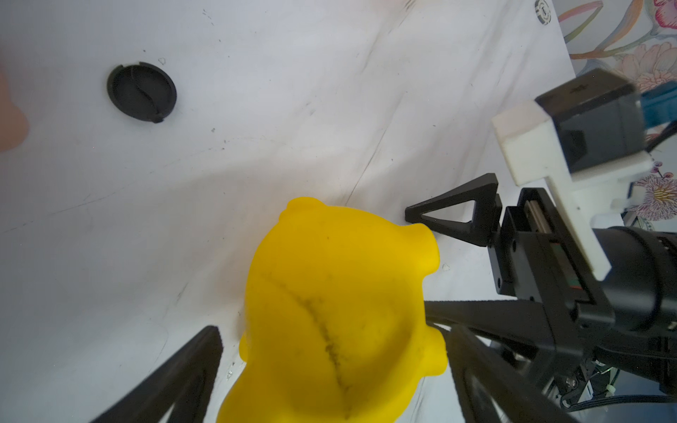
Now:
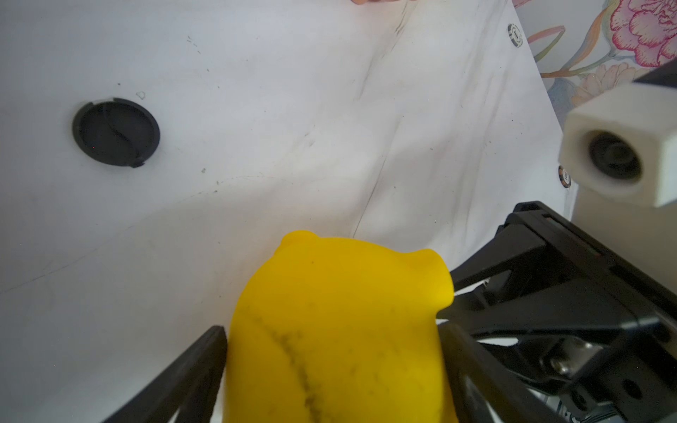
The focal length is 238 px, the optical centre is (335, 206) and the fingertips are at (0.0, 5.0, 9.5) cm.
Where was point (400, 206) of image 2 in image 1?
[397, 177]
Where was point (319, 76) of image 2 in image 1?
[323, 49]
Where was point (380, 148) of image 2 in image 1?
[380, 122]
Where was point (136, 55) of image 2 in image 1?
[159, 26]
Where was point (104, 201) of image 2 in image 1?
[131, 148]
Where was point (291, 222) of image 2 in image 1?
[291, 182]
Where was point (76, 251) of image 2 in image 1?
[109, 187]
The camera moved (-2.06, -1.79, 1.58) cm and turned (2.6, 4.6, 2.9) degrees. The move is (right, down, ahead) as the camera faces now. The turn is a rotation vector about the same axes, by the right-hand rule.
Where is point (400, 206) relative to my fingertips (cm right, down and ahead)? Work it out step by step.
In image 1: (397, 177)
Lens distortion: small
With the camera's turn undone = (397, 177) rotated by (-2.6, -4.6, -2.9) degrees = (376, 186)
Shift in x = 376 - 400 = -24 px
Pixels from centre = 376 - 335 = 41 px
Depth = (focal length * move right - pixels from centre * move ahead) / shift = (238 * (-2.06) - 41 * 1.58) / (-24) = (-490.28 - 64.78) / (-24) = -555.06 / (-24) = 23.1 cm
Right of the camera = (x - centre x) * depth / focal length = (400 - 335) * 23.1 / 238 = 6.3 cm
Down from the camera = (y - centre y) * depth / focal length = (206 - 206) * 23.1 / 238 = 0.0 cm
Offset = (right, down, depth) - fingertips = (6.3, 0.0, 23.1) - (0.0, 5.0, 9.5) = (6.3, -5.0, 13.6) cm
Between the fingers? no
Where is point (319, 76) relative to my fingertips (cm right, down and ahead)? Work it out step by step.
In image 1: (323, 49)
Lens distortion: small
With the camera's turn undone = (323, 49) rotated by (-2.6, -4.6, -2.9) degrees = (297, 64)
Shift in x = 297 - 319 = -22 px
Pixels from centre = 297 - 335 = -38 px
Depth = (focal length * move right - pixels from centre * move ahead) / shift = (238 * (-2.06) - (-38) * 1.58) / (-22) = (-490.28 - (-60.04)) / (-22) = -430.24 / (-22) = 19.6 cm
Right of the camera: about -1.3 cm
Down from the camera: about -10.1 cm
Offset = (right, down, depth) - fingertips = (-1.3, -10.1, 19.6) - (0.0, 5.0, 9.5) = (-1.3, -15.1, 10.1) cm
Between the fingers? no
